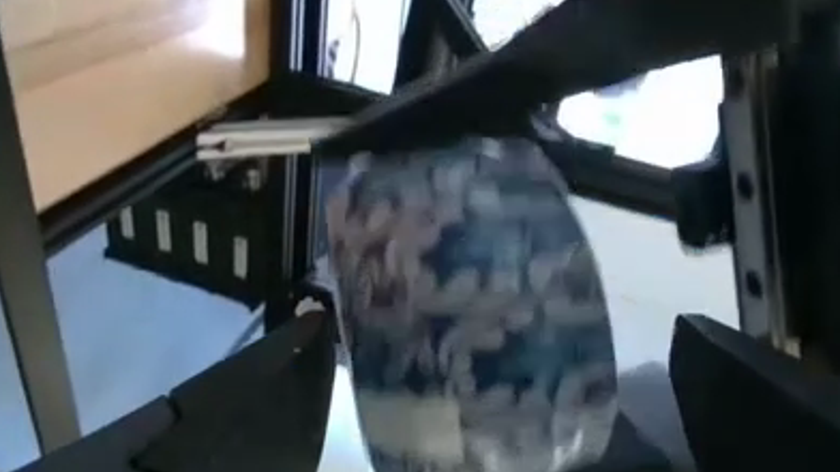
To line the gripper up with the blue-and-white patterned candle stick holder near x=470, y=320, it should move 0.6 centimeters to the left and 1.0 centimeters up.
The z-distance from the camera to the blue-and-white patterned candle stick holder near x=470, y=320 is 9.6 centimeters.
